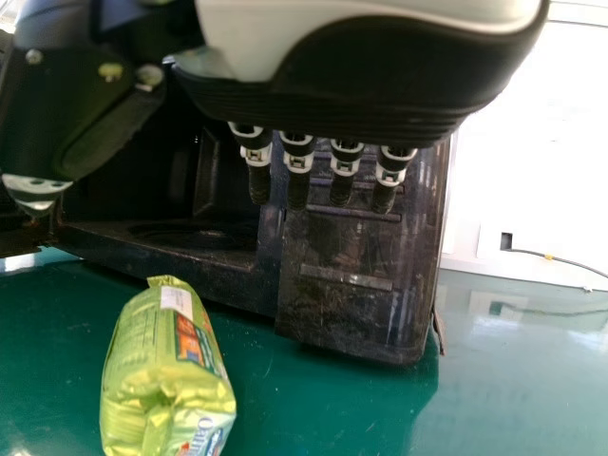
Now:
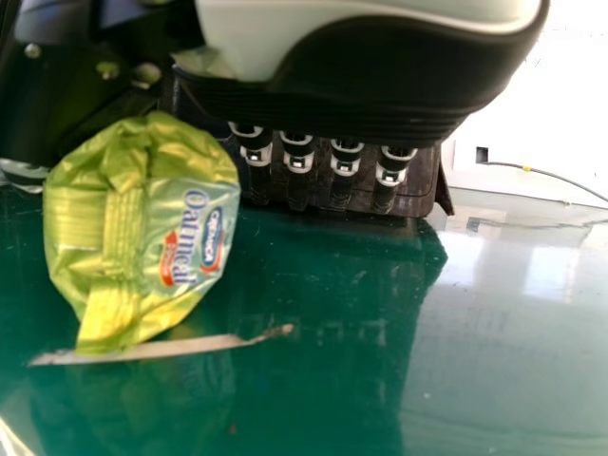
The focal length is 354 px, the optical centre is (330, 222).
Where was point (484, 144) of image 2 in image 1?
[509, 230]
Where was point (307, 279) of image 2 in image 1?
[295, 441]
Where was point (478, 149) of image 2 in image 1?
[503, 235]
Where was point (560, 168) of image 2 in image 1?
[581, 255]
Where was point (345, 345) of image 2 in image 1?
out of view
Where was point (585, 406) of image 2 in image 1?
out of view
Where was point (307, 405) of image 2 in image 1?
out of view
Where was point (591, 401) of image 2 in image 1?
out of view
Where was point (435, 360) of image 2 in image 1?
out of view
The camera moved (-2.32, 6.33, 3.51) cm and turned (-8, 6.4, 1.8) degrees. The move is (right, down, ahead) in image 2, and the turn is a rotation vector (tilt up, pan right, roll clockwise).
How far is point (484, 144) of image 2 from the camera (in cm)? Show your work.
In image 1: (509, 230)
Lens distortion: too large to triangulate
Depth by eye ≈ 60.8 cm
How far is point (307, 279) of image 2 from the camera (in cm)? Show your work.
In image 1: (295, 441)
Lens distortion: too large to triangulate
Depth by eye ≈ 12.8 cm
